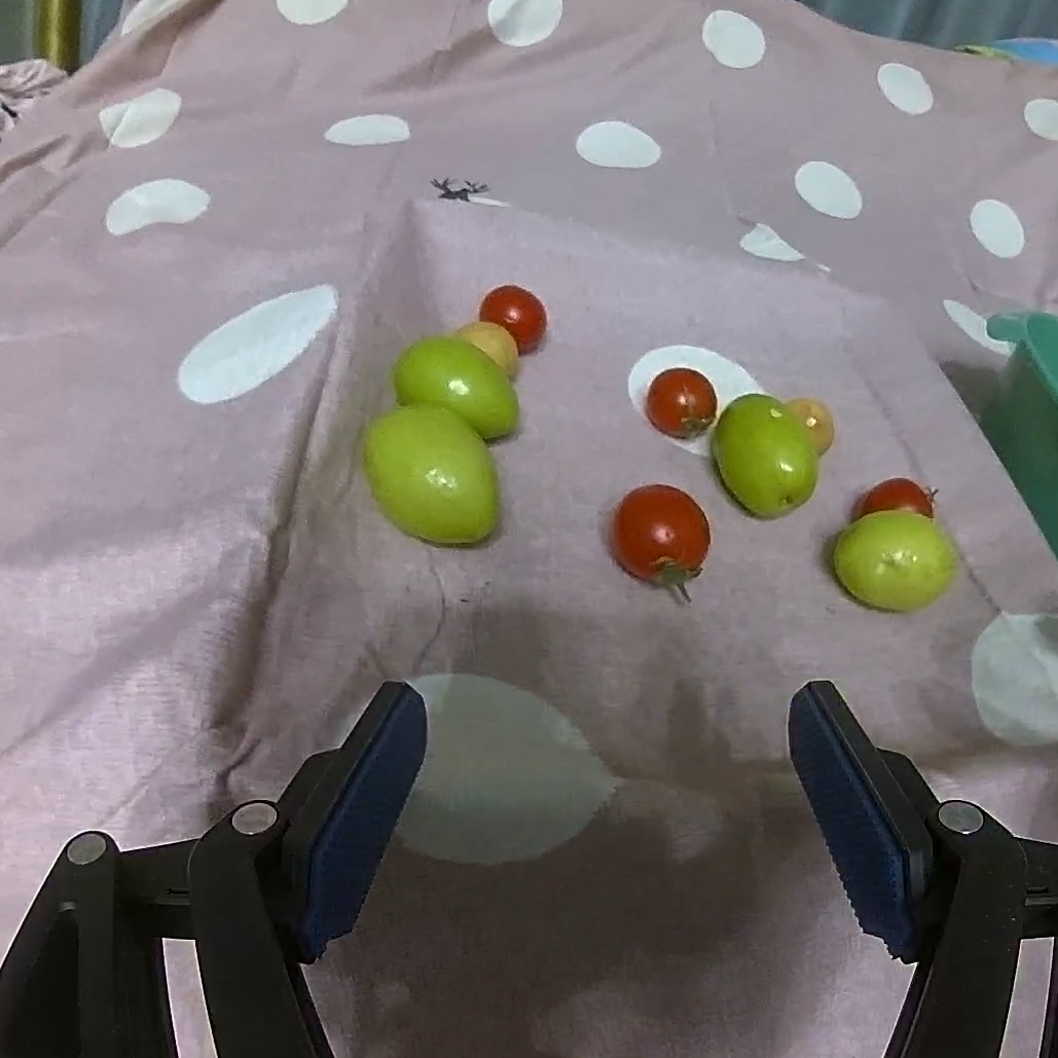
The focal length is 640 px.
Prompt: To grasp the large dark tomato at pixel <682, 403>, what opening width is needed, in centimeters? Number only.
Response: 2.8

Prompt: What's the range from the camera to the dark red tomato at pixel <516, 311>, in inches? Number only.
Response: 9.7

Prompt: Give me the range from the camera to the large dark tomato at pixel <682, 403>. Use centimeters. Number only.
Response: 23.9

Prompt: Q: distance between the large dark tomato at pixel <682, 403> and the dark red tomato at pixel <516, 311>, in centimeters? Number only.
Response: 7.7

